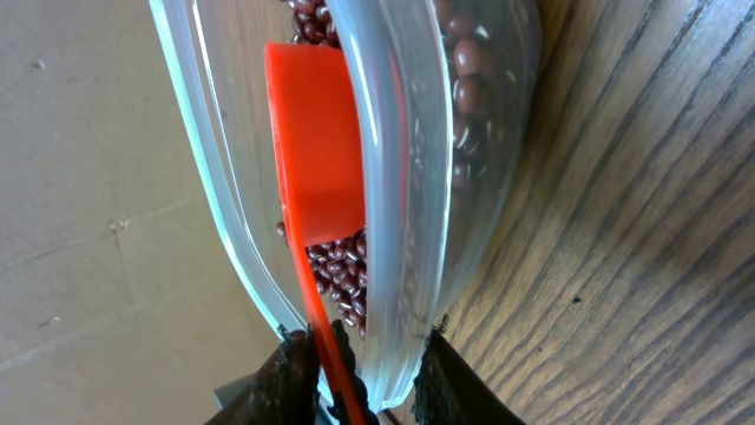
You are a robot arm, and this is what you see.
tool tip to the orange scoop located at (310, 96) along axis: 1.3 inches
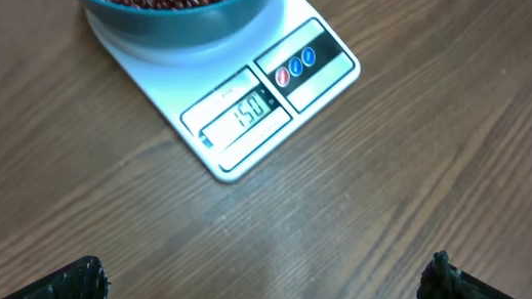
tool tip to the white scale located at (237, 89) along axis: 7.1 inches
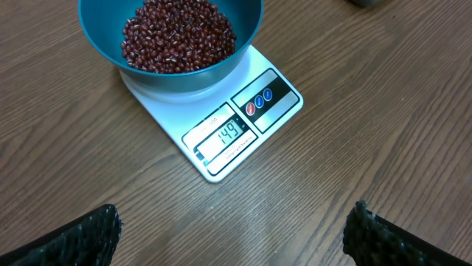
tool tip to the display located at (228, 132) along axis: 6.7 inches
